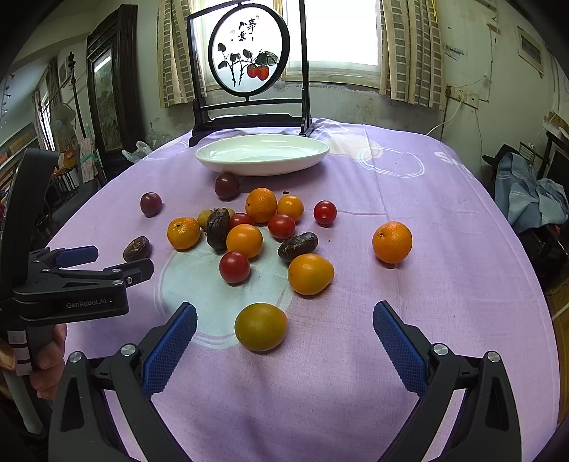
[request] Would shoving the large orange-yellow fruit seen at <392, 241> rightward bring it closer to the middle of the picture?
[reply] No
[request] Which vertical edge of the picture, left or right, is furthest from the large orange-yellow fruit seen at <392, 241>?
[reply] Left
